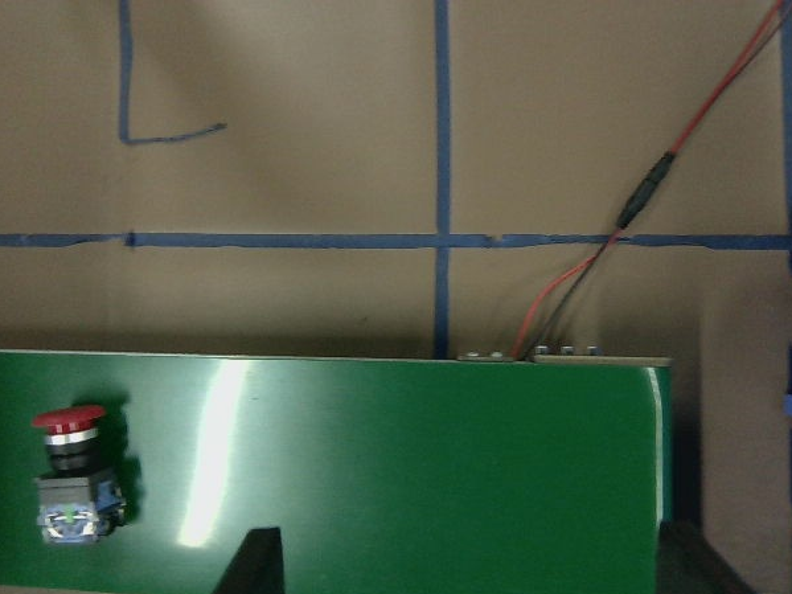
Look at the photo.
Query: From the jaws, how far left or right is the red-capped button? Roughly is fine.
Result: left: 22 cm
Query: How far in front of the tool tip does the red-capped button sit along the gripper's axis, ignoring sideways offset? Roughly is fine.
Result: approximately 21 cm
